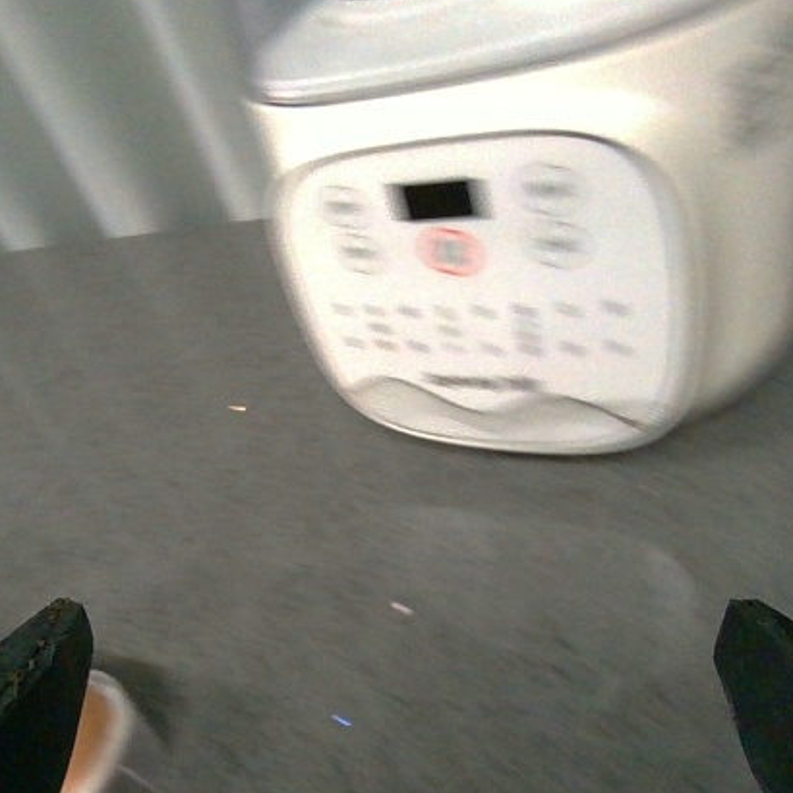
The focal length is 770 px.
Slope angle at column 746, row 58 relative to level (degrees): 84°
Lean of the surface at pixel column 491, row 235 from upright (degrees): 1°
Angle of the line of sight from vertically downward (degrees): 52°
